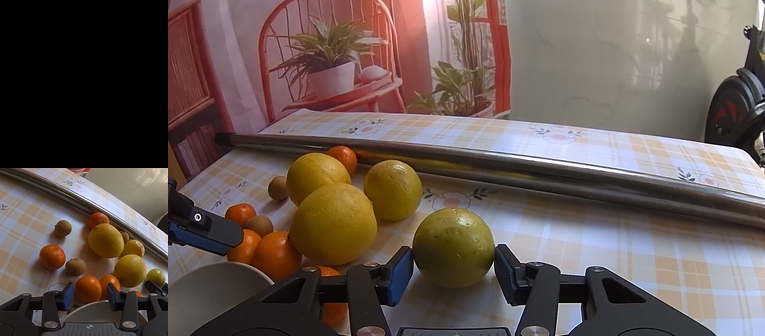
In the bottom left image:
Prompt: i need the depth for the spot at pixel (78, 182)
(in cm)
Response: 32.6

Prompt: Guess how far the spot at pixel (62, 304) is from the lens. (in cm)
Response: 9.3

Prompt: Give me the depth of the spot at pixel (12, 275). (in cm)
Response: 15.3

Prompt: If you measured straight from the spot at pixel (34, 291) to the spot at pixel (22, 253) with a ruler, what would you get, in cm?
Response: 5.6

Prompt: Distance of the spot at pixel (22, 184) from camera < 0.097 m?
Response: no

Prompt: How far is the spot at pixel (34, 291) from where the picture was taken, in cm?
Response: 15.8

